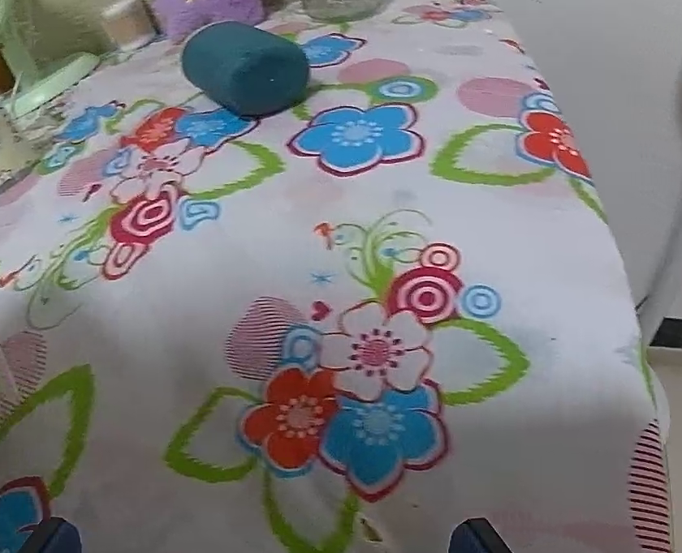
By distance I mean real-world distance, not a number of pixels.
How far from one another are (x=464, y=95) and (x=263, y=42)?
133mm

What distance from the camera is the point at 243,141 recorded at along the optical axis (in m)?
0.31

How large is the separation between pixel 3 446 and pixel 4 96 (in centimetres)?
65.9

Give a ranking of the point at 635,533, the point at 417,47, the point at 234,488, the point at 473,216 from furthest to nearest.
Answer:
the point at 417,47 → the point at 473,216 → the point at 234,488 → the point at 635,533

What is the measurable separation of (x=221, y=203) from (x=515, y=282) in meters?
0.16

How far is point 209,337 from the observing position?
0.639ft

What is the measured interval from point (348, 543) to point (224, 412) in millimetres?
66

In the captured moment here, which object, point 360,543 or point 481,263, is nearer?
point 360,543

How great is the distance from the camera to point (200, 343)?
0.19m

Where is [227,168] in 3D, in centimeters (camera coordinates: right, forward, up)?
(-6.5, 28.9, 6.6)

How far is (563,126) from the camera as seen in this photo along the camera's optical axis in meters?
0.27

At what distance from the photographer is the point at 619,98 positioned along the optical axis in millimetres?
610

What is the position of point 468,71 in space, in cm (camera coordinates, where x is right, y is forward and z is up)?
(9.7, 34.1, 15.4)

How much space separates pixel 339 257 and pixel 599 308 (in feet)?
0.36

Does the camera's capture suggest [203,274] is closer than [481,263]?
No

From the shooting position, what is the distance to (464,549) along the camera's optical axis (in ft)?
0.32

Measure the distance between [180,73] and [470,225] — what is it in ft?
1.21

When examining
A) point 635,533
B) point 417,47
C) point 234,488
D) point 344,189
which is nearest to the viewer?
point 635,533

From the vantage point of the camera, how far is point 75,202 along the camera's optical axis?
1.015 feet

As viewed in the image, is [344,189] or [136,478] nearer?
[136,478]

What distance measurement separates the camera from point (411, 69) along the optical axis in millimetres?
353

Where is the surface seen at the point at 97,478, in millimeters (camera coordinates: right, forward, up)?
(-89, 156, -72)

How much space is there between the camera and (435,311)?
0.19 metres
